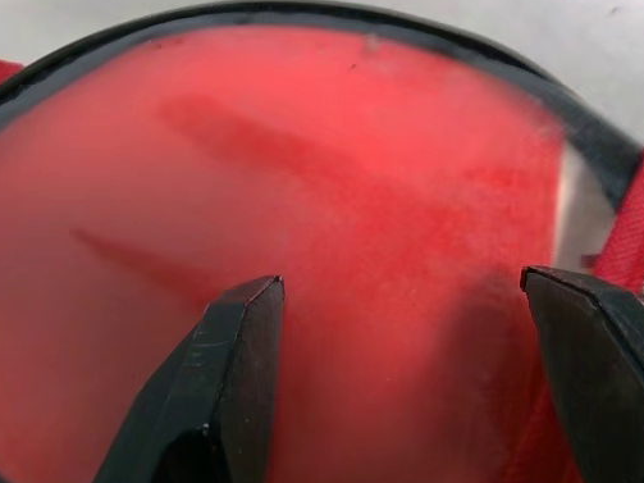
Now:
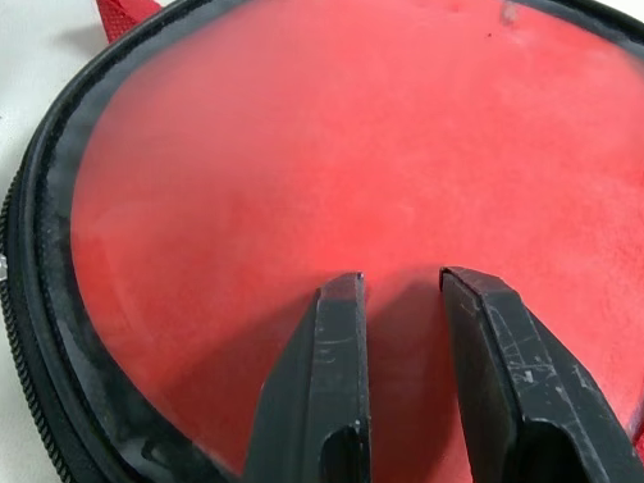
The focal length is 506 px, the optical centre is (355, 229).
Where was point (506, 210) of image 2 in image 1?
[375, 226]
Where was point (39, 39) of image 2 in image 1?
out of view
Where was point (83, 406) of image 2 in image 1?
out of view
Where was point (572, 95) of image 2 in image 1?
[435, 112]
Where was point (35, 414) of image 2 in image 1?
out of view
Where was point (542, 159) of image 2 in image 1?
[409, 174]
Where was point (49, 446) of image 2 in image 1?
out of view
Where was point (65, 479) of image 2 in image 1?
out of view
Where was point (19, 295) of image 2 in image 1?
out of view
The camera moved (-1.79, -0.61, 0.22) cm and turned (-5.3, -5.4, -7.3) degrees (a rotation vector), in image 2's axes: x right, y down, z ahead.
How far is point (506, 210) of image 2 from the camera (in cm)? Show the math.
Match in image 1: (375, 226)
Lens distortion: small
With the camera's turn undone = (375, 226) rotated by (5.3, 5.4, 7.3) degrees = (426, 185)
Shift in x = 426 - 506 = -80 px
Pixels from centre = 426 - 355 = 71 px
Depth = (focal length · move right - pixels from centre · move ahead) / shift = (506 · (-1.79) - 71 · 0.22) / (-80) = (-905.74 - 15.62) / (-80) = -921.36 / (-80) = 11.5 cm
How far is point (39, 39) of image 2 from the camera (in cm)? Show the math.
Match in image 1: out of view, so can't triangulate
Depth by eye ≈ 14.7 cm
